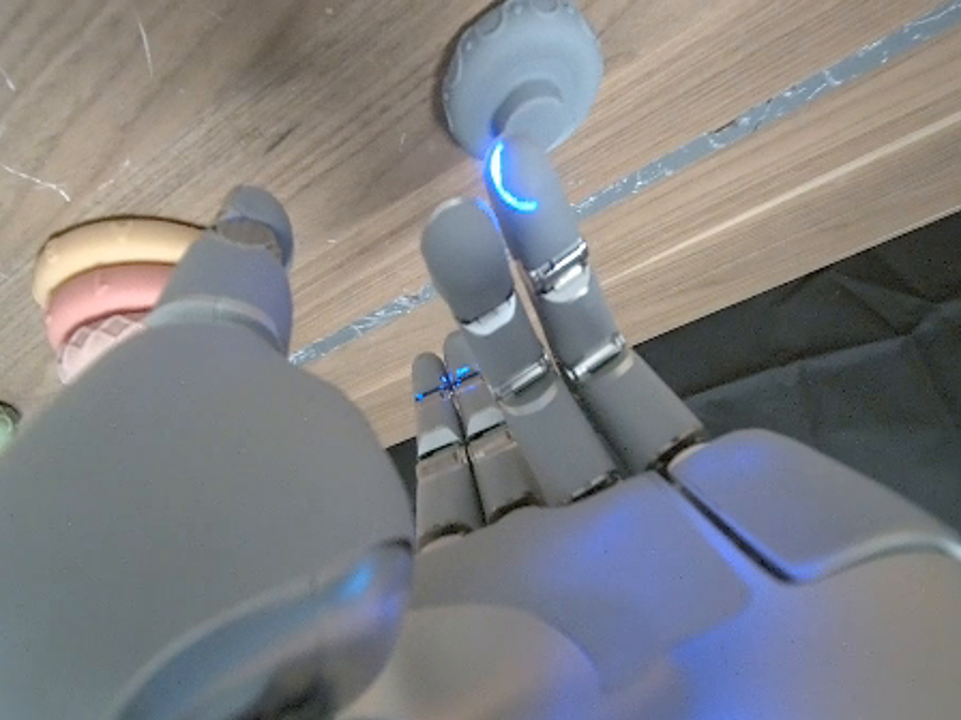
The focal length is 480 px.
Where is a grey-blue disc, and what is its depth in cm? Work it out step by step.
Pixel: (518, 67)
Edges: (438, 79), (601, 79)
Span in pixels = 601 - 438 = 163 px
Actual span ~ 5.9 cm
Depth = focal length * actual span / span in pixels = 480 * 5.9 / 163 = 17.4 cm
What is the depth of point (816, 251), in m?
0.401
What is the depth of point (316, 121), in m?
0.180
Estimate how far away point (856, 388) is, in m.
0.419
